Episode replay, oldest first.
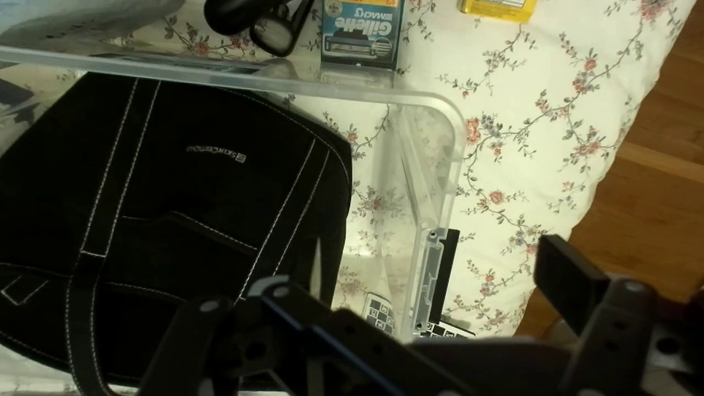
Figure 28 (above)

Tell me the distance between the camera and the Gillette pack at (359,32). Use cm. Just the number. 49.2
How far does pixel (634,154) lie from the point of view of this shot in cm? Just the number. 140.3
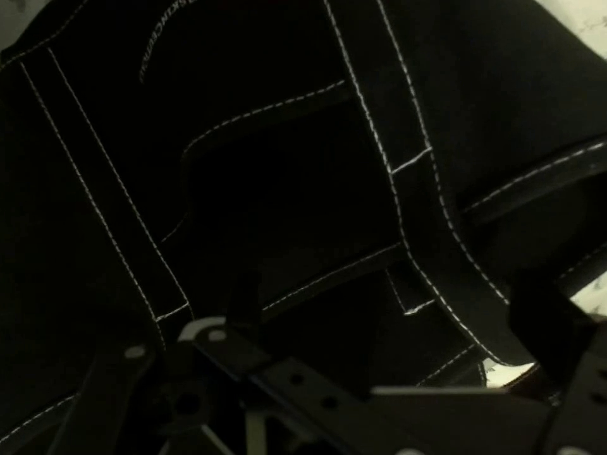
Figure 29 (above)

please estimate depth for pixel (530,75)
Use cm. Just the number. 18.6
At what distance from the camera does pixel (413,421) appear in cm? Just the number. 8.7
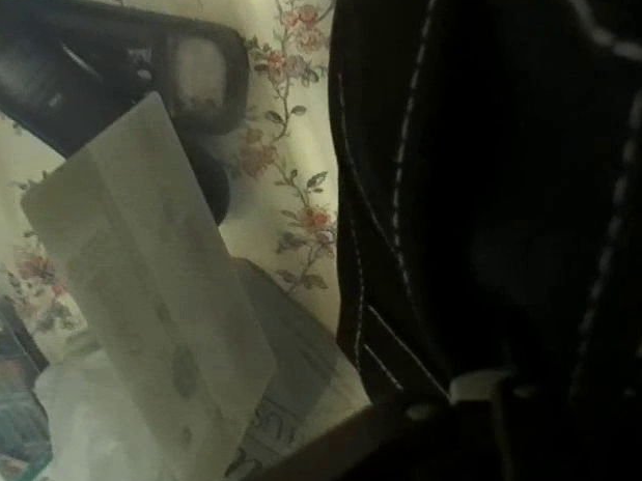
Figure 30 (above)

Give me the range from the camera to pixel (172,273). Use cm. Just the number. 32.2
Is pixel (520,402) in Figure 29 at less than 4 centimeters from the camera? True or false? false
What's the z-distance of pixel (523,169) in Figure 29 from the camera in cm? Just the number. 17.2
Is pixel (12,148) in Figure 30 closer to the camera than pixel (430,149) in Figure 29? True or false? false
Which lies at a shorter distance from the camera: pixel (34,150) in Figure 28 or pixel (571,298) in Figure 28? pixel (571,298) in Figure 28
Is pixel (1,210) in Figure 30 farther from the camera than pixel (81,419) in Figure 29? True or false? true
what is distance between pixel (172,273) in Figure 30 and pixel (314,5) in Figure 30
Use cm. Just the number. 17.0
